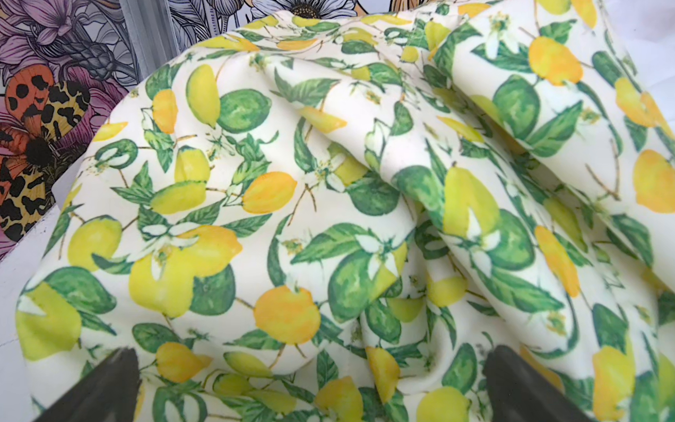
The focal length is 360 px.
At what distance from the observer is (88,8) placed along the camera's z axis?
33.1 centimetres

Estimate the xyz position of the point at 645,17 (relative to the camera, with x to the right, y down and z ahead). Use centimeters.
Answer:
(23.4, -13.9, 27.4)

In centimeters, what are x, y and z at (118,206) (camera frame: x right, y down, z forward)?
(-8.7, -0.2, 13.7)

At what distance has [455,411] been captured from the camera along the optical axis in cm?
16.1

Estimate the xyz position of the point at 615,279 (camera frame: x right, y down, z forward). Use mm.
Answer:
(106, 23, 149)

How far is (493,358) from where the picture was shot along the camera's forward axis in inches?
3.93

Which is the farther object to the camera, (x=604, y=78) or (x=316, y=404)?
(x=316, y=404)

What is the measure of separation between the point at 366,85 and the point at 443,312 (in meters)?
0.09

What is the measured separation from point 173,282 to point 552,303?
121mm

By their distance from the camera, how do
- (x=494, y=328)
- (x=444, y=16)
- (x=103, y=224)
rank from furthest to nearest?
(x=444, y=16) → (x=494, y=328) → (x=103, y=224)

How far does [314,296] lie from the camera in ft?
0.41

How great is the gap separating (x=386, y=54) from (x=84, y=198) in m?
0.15

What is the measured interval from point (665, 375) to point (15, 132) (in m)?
0.43

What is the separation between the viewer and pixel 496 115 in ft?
0.48

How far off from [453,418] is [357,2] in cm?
37.9

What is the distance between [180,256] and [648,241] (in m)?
0.16

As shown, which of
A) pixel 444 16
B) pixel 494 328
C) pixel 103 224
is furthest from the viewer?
pixel 444 16

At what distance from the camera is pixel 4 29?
256mm

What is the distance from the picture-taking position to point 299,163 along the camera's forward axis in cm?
14.5

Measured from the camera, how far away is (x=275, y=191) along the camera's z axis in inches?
5.70

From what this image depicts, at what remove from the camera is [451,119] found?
147mm

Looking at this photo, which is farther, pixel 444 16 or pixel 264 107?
pixel 444 16

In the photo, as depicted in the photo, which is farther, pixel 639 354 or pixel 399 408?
pixel 399 408
